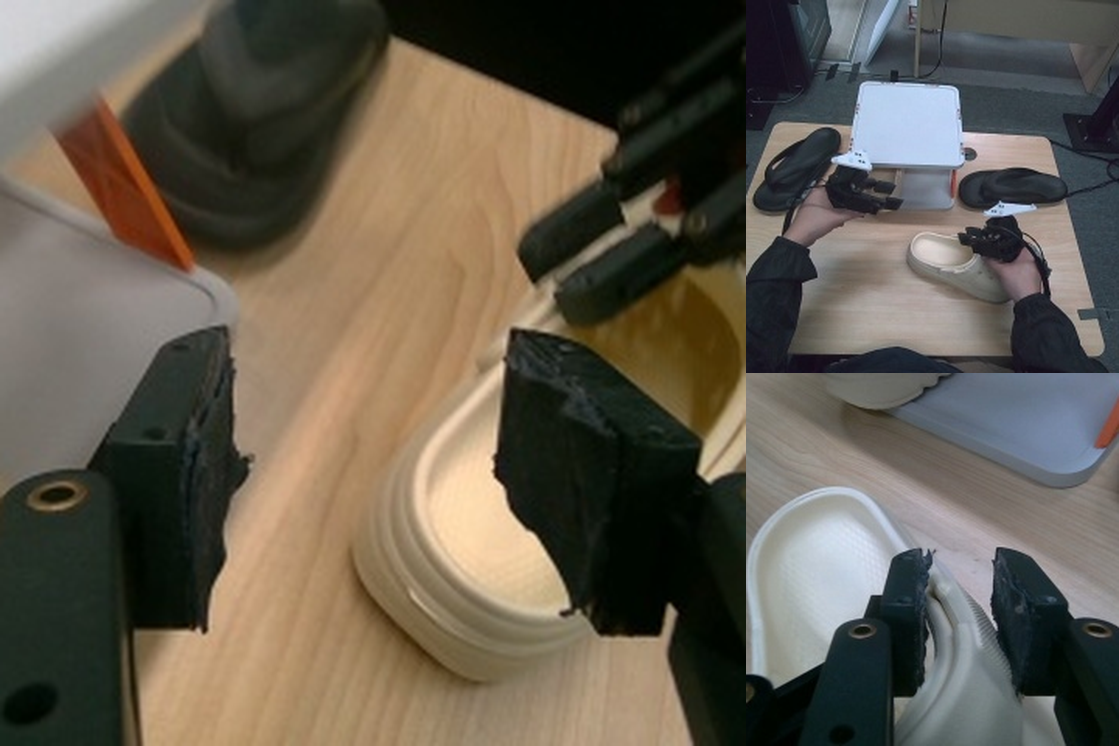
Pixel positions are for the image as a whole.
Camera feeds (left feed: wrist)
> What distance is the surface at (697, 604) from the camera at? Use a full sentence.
Measured from the camera, the surface at (697, 604) is 75 mm away.
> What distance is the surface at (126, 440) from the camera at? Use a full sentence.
Measured from the camera, the surface at (126, 440) is 73 mm away.
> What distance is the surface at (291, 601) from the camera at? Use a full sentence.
Measured from the camera, the surface at (291, 601) is 233 mm away.
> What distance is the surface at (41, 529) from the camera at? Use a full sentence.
Measured from the camera, the surface at (41, 529) is 63 mm away.
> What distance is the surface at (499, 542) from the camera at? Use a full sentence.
Measured from the camera, the surface at (499, 542) is 244 mm away.
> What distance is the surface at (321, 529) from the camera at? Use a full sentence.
Measured from the camera, the surface at (321, 529) is 252 mm away.
